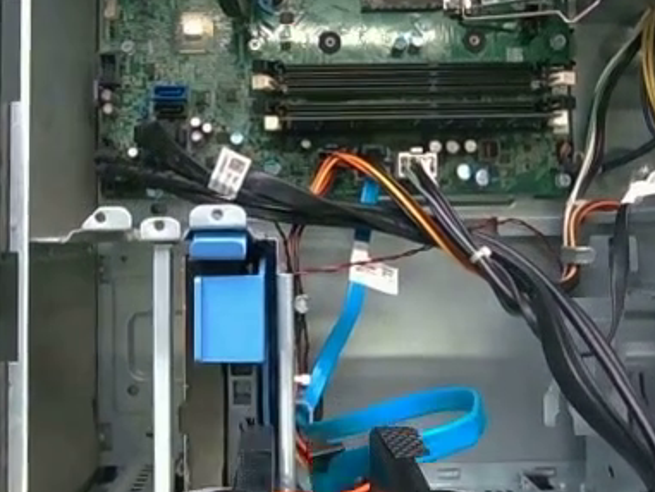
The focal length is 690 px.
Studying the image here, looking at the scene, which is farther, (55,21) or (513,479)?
(513,479)

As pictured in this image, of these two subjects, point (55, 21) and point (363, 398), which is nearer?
point (55, 21)

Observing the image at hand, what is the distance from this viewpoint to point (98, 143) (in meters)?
0.34

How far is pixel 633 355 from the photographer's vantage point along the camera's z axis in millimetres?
363

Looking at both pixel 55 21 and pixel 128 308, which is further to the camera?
pixel 128 308

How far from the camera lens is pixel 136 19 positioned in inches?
13.47

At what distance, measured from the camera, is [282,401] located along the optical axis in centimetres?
22.3

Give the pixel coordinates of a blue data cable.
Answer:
(444,436)

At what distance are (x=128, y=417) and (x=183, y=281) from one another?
0.18 m

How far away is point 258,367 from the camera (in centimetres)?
21.3

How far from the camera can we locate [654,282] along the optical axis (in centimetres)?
28.4

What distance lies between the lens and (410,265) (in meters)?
0.37

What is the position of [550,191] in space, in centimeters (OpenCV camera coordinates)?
(11.4, -2.8, 35.6)

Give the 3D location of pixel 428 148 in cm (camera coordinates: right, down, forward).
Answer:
(5.0, -4.9, 34.4)

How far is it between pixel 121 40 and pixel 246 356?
0.21 metres

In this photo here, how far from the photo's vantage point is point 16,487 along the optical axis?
19.5 centimetres

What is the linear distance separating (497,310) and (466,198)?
0.06 metres

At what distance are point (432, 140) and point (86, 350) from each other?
202 mm
